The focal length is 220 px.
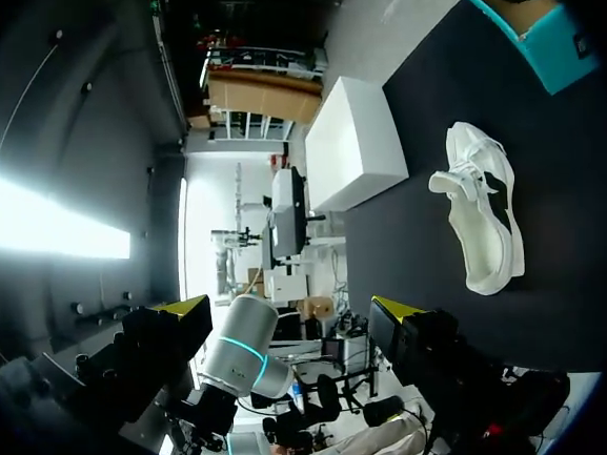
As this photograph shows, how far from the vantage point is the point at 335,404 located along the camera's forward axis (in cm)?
170.8

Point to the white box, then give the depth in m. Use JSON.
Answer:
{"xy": [353, 143], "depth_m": 0.484}

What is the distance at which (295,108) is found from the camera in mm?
3217

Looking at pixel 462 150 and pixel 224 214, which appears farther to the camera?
pixel 224 214

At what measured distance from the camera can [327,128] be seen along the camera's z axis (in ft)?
2.061

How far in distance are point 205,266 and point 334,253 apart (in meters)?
2.847

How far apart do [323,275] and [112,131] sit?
4.017 m

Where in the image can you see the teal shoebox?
(543,27)

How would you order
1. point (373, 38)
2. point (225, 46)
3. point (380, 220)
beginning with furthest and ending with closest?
point (225, 46), point (373, 38), point (380, 220)

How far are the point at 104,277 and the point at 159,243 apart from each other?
5.987ft

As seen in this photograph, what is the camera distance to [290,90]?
2.863m

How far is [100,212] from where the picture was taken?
2253mm

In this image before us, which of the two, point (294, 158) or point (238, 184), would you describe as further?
point (294, 158)

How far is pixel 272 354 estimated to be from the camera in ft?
6.433

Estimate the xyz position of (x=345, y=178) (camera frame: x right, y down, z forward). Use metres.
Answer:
(0.105, -0.123, 0.540)

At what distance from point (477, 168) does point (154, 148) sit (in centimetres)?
544.9

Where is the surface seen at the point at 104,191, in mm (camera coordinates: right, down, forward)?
(-2985, -521, 2326)

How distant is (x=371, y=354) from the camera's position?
1.748 meters

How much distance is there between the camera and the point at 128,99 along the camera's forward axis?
2341 mm

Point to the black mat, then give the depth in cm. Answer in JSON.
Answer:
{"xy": [448, 111], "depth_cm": 34.6}
